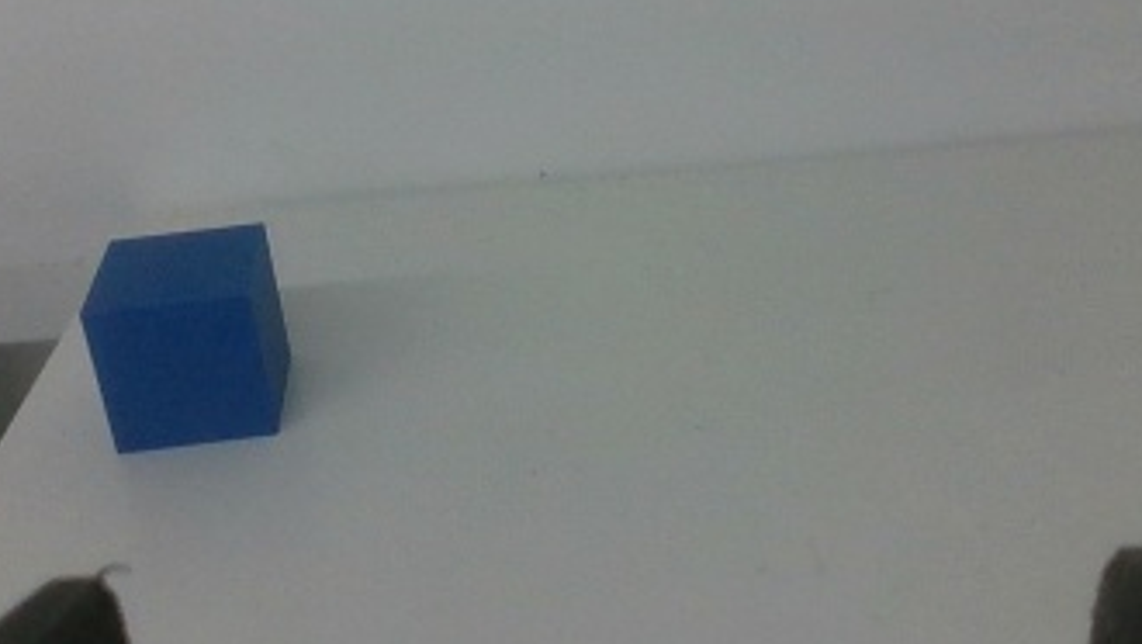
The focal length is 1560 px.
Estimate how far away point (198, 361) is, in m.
0.47
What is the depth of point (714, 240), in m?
0.58
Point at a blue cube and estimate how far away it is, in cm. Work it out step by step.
Location: (188, 344)
Edges: (173, 236), (198, 443)
Size in pixels = sqrt((198 - 173)^2 + (443 - 236)^2) = 209 px
Actual size ≈ 6.8 cm
Depth = focal length * actual size / size in pixels = 1560 * 6.8 / 209 = 50.8 cm
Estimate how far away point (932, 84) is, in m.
0.62
